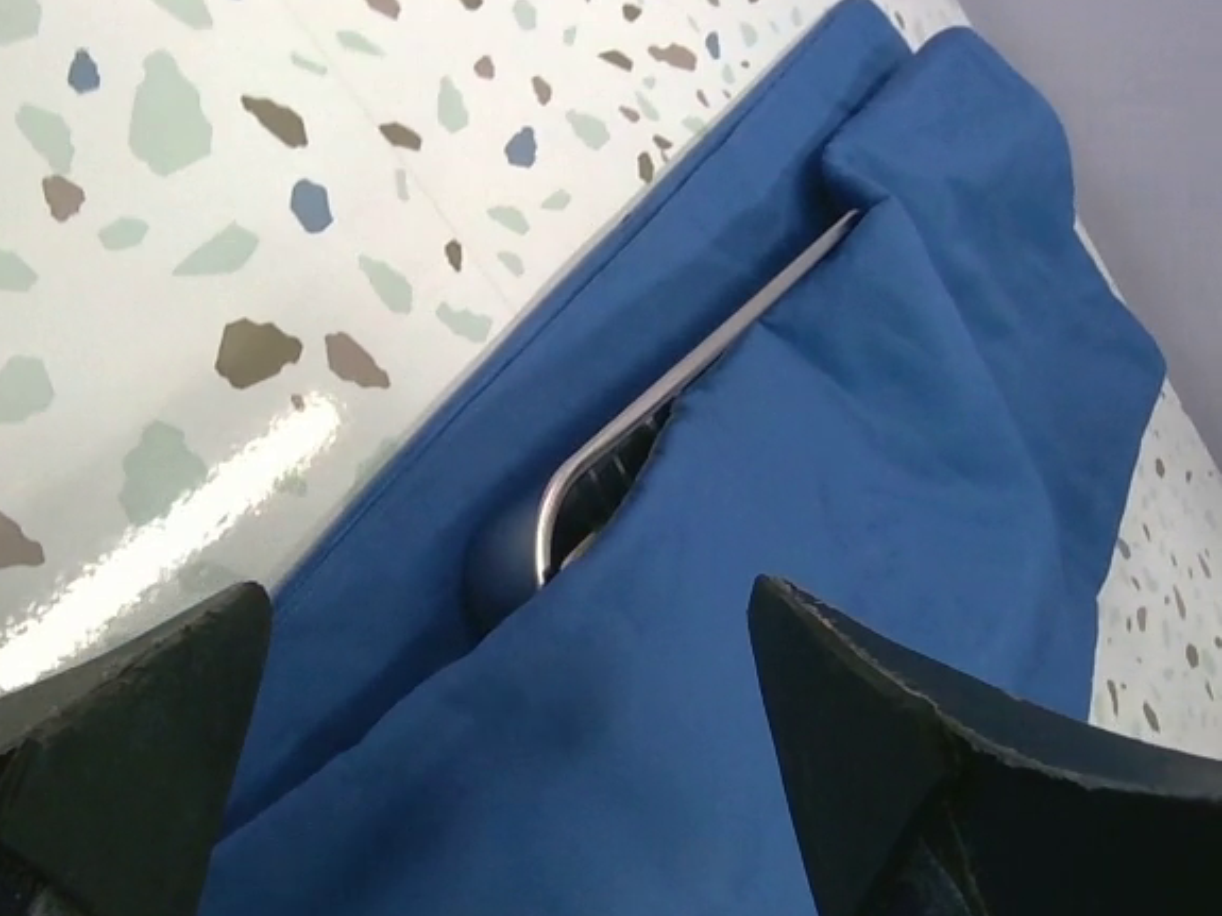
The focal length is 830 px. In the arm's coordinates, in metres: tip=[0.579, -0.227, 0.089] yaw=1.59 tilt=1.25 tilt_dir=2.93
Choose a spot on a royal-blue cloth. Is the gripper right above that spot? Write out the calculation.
Royal-blue cloth: at (912, 445)
Spot straight below the gripper: (358, 630)
Offset right in the picture ≈ 0.208 m
Offset up in the picture ≈ 0.082 m
Picture right, in the arm's axes = (cos(yaw), sin(yaw)) = (cos(1.59), sin(1.59)) = (-0.019, 1.000)
Picture up, in the arm's axes = (-sin(yaw), cos(yaw)) = (-1.000, -0.019)
Move = offset right × picture right + offset up × picture up = 0.208 × (-0.019, 1.000) + 0.082 × (-1.000, -0.019) = (-0.086, 0.206) m
Target = tip + move = (0.579, -0.227) + (-0.086, 0.206) = (0.493, -0.021) m
Distance to move = √((-0.086)² + 0.206²) = 0.223 m
Lined up (within 0.02 m)? 0.223 ≥ 0.02, so no
